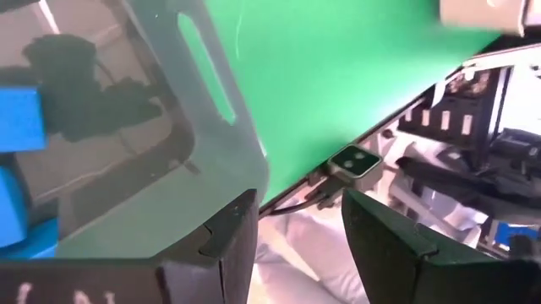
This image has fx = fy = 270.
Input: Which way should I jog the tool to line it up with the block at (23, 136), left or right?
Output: For the block at (23, 136), it's left.
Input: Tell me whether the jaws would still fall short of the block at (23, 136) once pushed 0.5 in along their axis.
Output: yes
